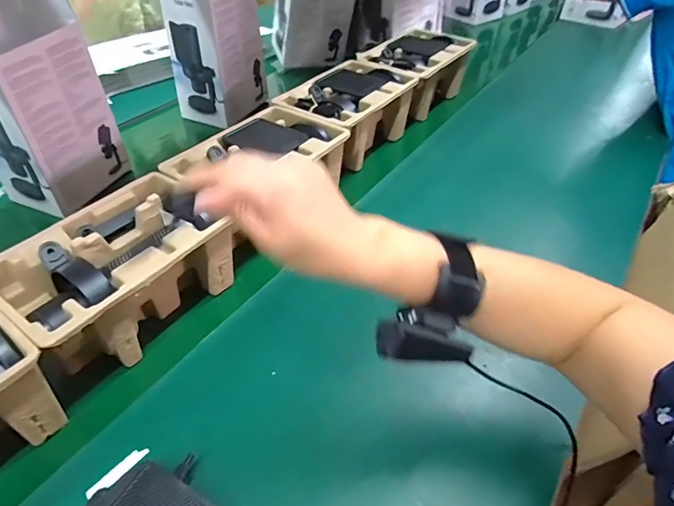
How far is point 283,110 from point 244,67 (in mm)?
243

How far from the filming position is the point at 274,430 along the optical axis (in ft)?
1.448

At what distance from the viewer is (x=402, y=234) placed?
0.313 m

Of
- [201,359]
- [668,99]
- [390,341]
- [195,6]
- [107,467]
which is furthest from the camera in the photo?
[668,99]

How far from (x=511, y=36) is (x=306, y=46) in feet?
2.735

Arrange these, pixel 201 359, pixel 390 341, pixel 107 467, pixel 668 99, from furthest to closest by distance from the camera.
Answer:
1. pixel 668 99
2. pixel 201 359
3. pixel 107 467
4. pixel 390 341

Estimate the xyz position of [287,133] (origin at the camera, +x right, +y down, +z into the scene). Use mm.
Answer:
(-70, -166, 621)

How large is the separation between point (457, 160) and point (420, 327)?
22.54 inches

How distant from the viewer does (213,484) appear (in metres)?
0.406

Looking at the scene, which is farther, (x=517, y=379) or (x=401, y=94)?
(x=401, y=94)

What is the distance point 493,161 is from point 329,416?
24.22 inches

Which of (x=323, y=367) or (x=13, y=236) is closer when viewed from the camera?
(x=323, y=367)

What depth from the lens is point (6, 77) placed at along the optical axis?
507mm

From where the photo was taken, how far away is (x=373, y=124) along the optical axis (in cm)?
79.7

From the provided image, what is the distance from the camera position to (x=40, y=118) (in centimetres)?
56.1

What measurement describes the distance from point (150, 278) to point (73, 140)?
33.9 cm

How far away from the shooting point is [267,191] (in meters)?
0.281

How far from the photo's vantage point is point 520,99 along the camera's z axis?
2.872 ft

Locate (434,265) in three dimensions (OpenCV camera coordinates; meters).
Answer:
(0.066, 0.008, 0.312)

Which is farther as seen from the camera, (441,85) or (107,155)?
(441,85)

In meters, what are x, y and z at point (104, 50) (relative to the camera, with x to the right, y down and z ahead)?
(-0.520, -0.452, 0.975)

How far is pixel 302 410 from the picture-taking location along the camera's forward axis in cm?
45.2

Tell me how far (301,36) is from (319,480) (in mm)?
911
